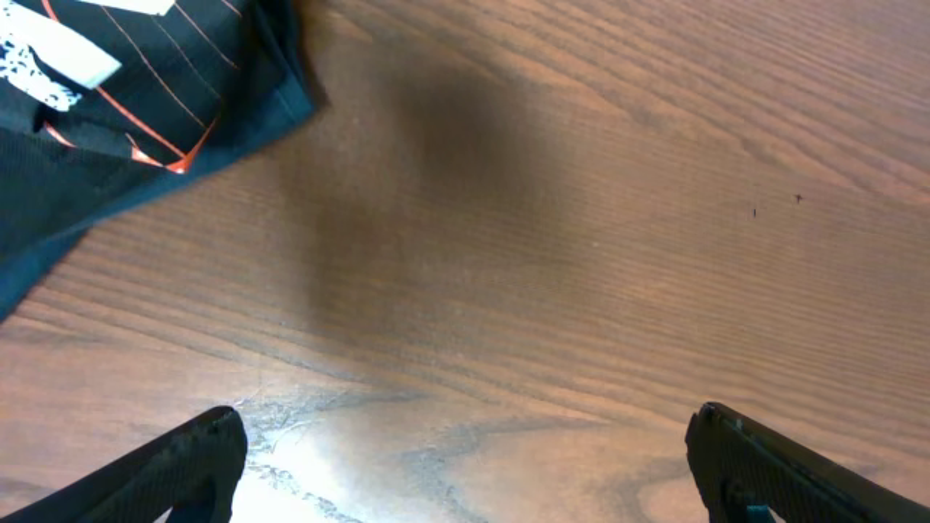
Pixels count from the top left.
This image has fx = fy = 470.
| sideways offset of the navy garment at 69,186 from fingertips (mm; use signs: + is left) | 137 |
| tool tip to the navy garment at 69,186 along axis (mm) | 84 |
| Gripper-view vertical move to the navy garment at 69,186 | up |
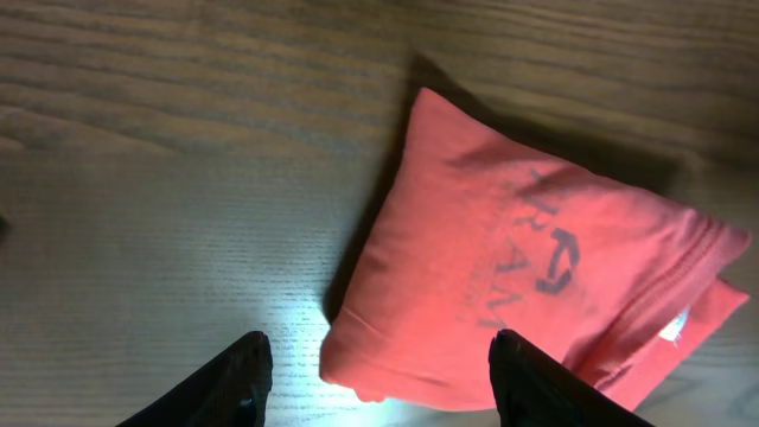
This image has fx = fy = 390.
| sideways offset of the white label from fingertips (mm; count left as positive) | -171 |
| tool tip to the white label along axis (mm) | 102 |
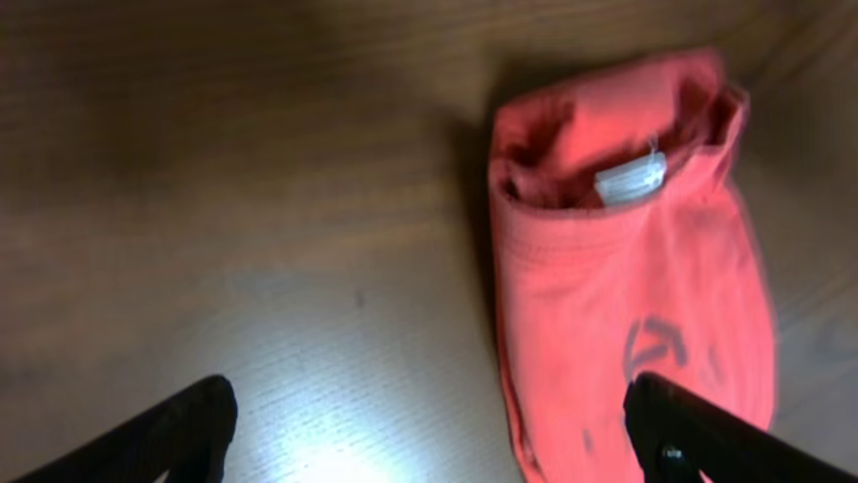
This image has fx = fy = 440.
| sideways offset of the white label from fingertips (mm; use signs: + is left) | -81 |
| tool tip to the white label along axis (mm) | 99 |
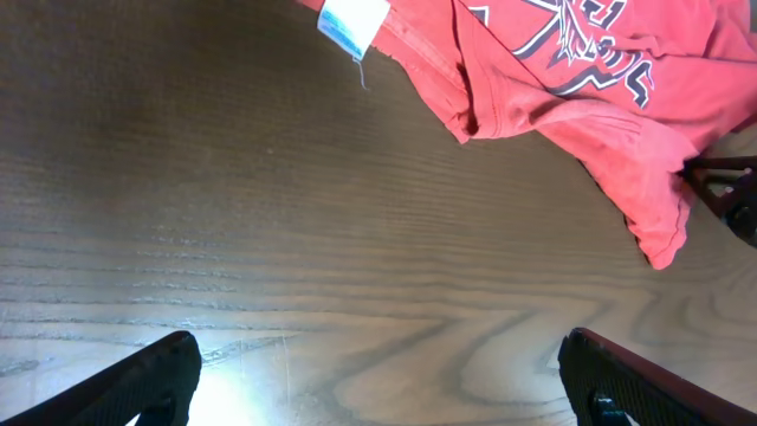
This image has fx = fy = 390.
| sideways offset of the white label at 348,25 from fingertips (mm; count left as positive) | 19 |
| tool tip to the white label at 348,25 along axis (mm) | 170 |
